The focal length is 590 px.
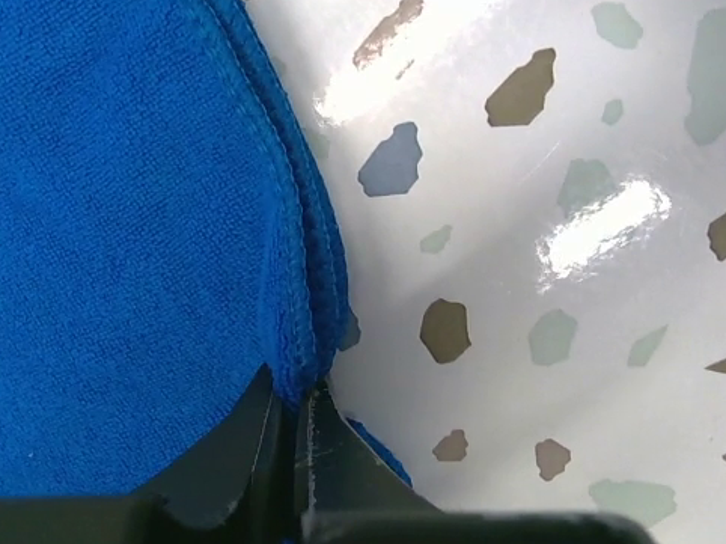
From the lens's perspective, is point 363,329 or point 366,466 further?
point 363,329

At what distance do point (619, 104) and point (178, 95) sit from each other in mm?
98

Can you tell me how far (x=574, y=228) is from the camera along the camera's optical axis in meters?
0.14

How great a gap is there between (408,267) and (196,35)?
7.2 centimetres

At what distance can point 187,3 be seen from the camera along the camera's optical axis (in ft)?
0.42

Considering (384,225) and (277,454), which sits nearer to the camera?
(277,454)

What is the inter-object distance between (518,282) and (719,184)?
0.152ft

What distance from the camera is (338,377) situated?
15.0 centimetres

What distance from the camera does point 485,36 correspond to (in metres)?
0.13

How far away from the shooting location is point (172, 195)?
13.8cm

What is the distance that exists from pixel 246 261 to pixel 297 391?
0.04m

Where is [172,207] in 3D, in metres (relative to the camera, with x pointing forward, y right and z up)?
(0.138, -0.046, 0.015)

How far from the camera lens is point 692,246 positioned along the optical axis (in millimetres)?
134

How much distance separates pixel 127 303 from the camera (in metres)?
0.14

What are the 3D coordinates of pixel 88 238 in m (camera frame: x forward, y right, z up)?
(0.142, -0.069, 0.008)

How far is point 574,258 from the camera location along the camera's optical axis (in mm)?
137

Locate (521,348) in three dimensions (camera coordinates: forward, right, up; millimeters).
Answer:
(143, 38, -19)

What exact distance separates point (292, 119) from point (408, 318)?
55mm

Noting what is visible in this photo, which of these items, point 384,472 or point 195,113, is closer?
point 384,472

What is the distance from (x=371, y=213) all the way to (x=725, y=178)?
0.08 meters

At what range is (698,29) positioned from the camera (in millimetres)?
125
